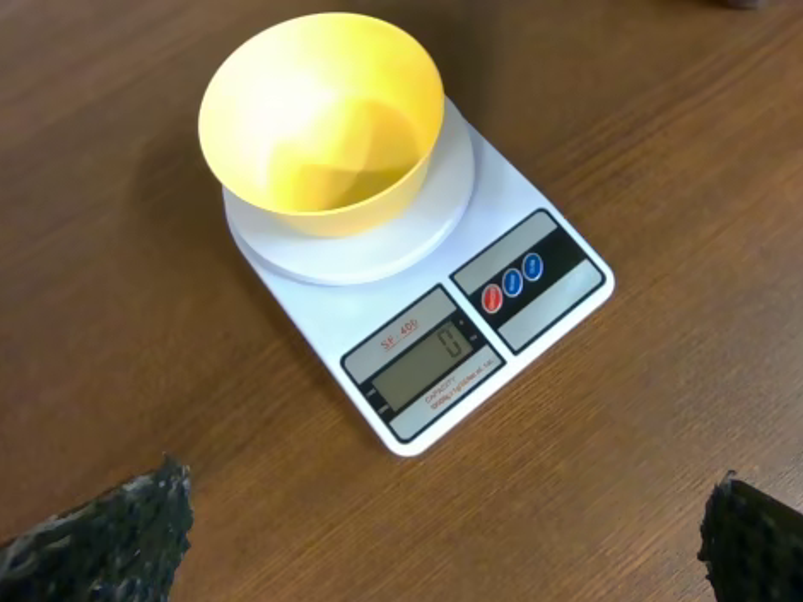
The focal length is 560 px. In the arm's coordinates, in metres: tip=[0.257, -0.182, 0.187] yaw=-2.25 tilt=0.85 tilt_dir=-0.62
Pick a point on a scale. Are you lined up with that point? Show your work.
Scale: pixel (419, 370)
Going straight down, the gripper lands at: (478, 526)
Gap right in the picture ~ -0.030 m
Gap up in the picture ~ 0.075 m
Picture right, in the arm's axes = (cos(yaw), sin(yaw)) = (cos(-2.25), sin(-2.25)) = (-0.628, -0.778)
Picture up, in the arm's axes = (-sin(yaw), cos(yaw)) = (0.778, -0.628)
Move = gap right * picture right + gap up * picture up = -0.030 * (-0.628, -0.778) + 0.075 * (0.778, -0.628) = (0.077, -0.024) m
Target = tip + move = (0.257, -0.182) + (0.077, -0.024) = (0.334, -0.206) m
Length of the move = sqrt(0.077**2 + (-0.024)**2) = 0.081 m
Lined up (within 0.02 m)? 0.081 >= 0.02, so no
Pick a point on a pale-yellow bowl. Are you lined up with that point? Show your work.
Pale-yellow bowl: pixel (322, 112)
Going straight down, the gripper lands at: (478, 526)
Gap right in the picture ~ -0.087 m
Gap up in the picture ~ 0.218 m
Picture right, in the arm's axes = (cos(yaw), sin(yaw)) = (cos(-2.25), sin(-2.25)) = (-0.628, -0.778)
Picture up, in the arm's axes = (-sin(yaw), cos(yaw)) = (0.778, -0.628)
Move = gap right * picture right + gap up * picture up = -0.087 * (-0.628, -0.778) + 0.218 * (0.778, -0.628) = (0.224, -0.069) m
Target = tip + move = (0.257, -0.182) + (0.224, -0.069) = (0.481, -0.251) m
Length of the move = sqrt(0.224**2 + (-0.069)**2) = 0.234 m
Lined up (within 0.02 m)? 0.234 >= 0.02, so no
